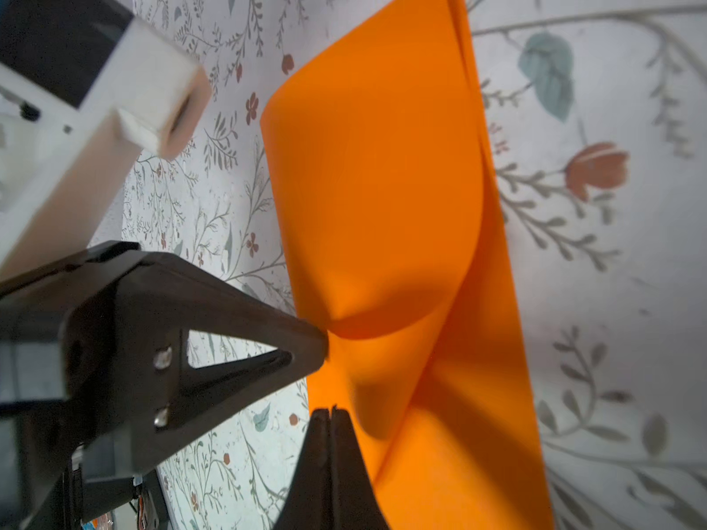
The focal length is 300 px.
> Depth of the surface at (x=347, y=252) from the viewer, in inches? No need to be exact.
5 in.
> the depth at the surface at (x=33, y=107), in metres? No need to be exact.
0.08 m.
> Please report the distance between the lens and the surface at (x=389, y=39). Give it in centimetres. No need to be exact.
10 cm.
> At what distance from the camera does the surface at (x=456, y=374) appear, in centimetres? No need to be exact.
10 cm.
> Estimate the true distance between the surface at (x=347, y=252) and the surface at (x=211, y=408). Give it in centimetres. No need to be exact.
8 cm.
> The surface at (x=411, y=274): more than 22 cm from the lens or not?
No.
